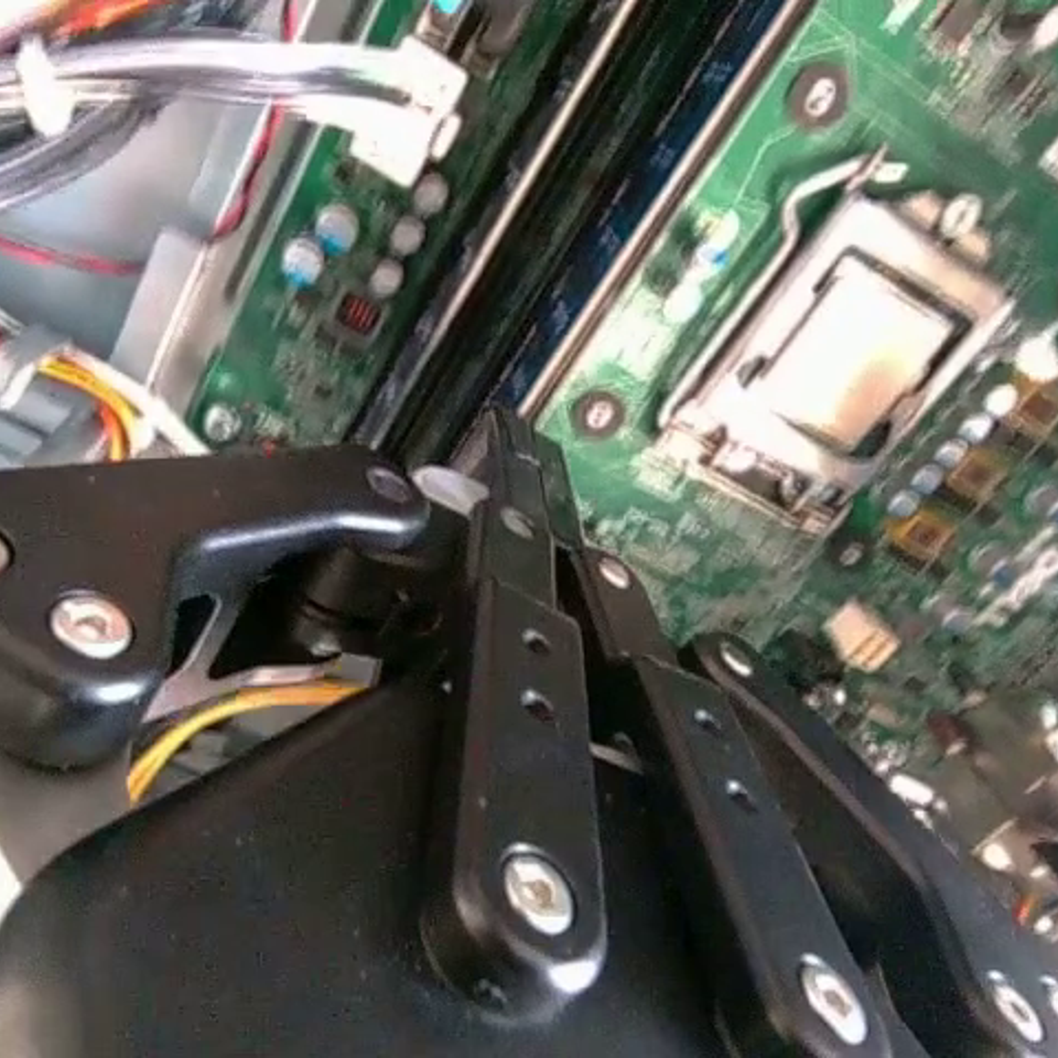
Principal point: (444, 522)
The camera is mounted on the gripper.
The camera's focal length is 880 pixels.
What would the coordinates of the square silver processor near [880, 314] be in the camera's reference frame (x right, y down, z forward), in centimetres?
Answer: (9.1, -4.3, 18.1)
